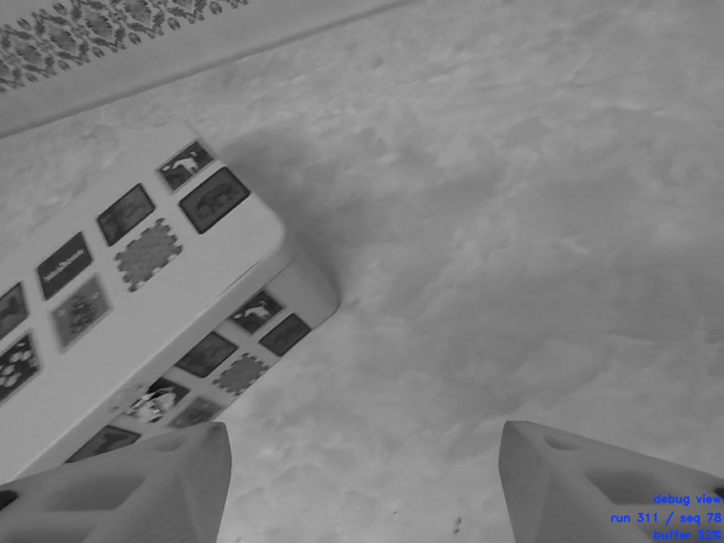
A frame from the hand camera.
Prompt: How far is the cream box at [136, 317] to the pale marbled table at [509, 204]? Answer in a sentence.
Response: The direct distance between the cream box at [136, 317] and the pale marbled table at [509, 204] works out to 9.5 inches.

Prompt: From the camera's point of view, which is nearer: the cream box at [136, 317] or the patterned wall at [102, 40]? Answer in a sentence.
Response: Depth-wise, of the cream box at [136, 317] and the patterned wall at [102, 40], the nearer is the cream box.

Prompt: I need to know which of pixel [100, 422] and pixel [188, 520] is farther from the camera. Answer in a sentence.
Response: Of pixel [100, 422] and pixel [188, 520], the camera is farther from pixel [100, 422].

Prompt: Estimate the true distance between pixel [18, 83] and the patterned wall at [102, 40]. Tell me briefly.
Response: Straight-line distance, pixel [18, 83] to the patterned wall at [102, 40]: 6.3 inches.

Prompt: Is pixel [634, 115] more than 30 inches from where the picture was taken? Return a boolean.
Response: false

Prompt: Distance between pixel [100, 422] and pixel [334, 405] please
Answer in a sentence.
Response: Going straight from pixel [100, 422] to pixel [334, 405] covers 4.9 inches.

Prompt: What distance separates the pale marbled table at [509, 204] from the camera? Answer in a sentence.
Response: In camera coordinates, the pale marbled table at [509, 204] has a depth of 11.8 inches.

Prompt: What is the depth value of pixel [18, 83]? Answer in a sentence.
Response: In this image, the depth of pixel [18, 83] is roughly 24.0 inches.

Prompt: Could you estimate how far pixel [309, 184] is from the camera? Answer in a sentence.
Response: In camera coordinates, pixel [309, 184] has a depth of 14.7 inches.

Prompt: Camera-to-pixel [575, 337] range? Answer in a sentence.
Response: Looking through the camera, pixel [575, 337] is about 9.6 inches away.

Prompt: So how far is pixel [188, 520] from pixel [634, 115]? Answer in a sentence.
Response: Between pixel [188, 520] and pixel [634, 115], the distance is 13.7 inches.

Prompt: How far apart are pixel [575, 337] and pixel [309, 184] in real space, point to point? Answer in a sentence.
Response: The distance from pixel [575, 337] to pixel [309, 184] is 9.3 inches.

